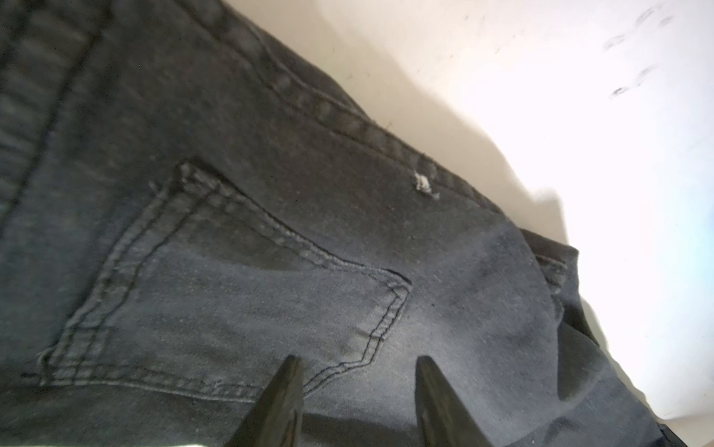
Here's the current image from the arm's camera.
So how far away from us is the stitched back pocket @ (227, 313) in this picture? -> The camera is 12.8 centimetres from the stitched back pocket @ (227, 313).
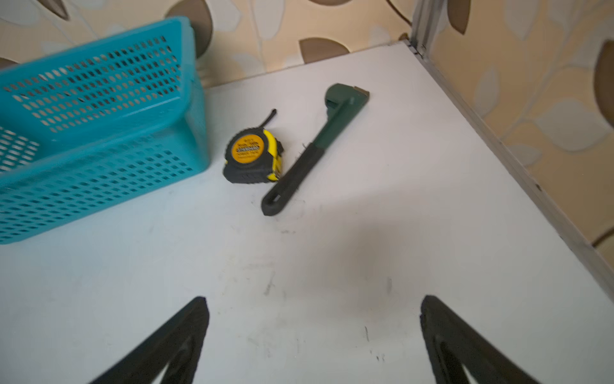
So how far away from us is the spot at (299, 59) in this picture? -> The camera is 43.9 centimetres from the spot at (299, 59).
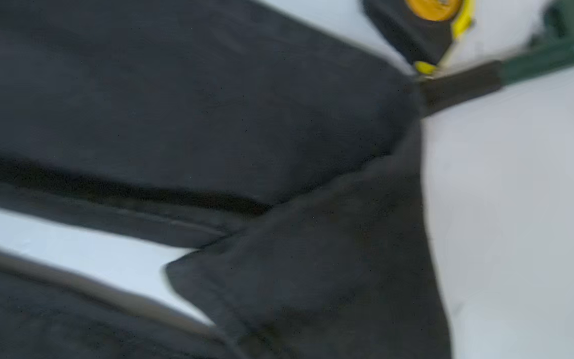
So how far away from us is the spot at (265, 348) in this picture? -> The camera is 19.4 centimetres from the spot at (265, 348).
